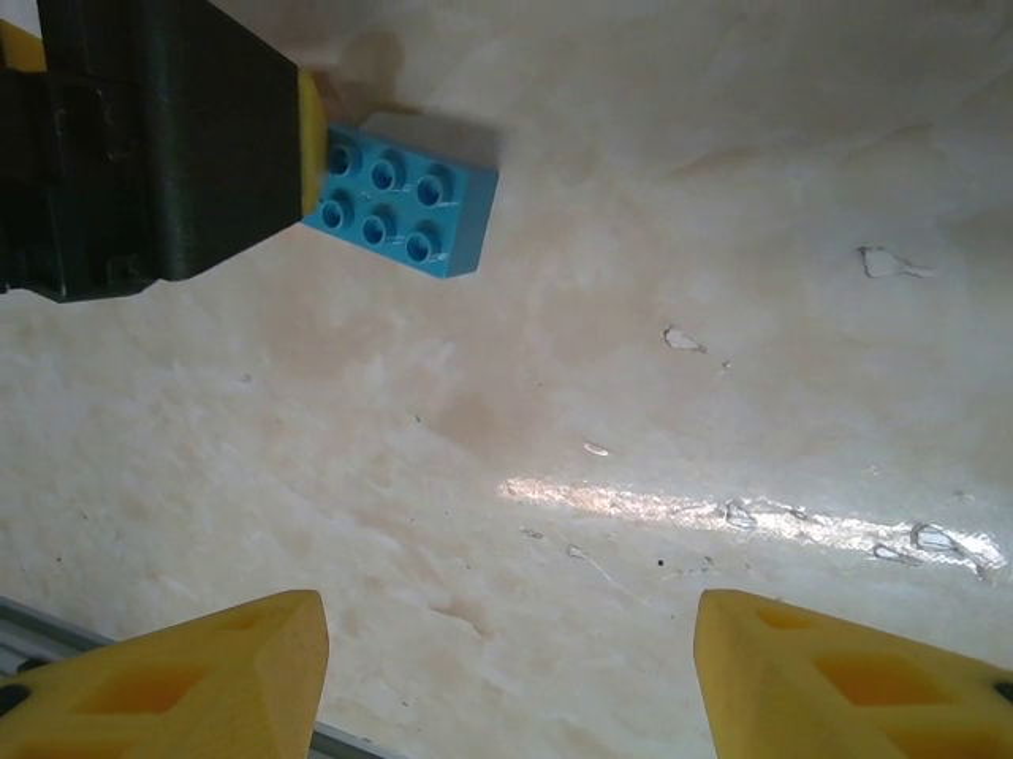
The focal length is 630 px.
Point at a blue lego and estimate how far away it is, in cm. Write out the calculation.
Location: (404, 198)
Opposite edges: (386, 256), (417, 150)
Size in the image = √((417 − 386)² + (256 − 150)²) = 110 px
True size ≈ 3.2 cm
Distance from the camera = focal length × true size / size in the image = 630 × 3.2 / 110 = 18.3 cm
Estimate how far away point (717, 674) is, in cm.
8.5
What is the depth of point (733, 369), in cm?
17.0
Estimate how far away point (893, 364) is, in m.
0.15
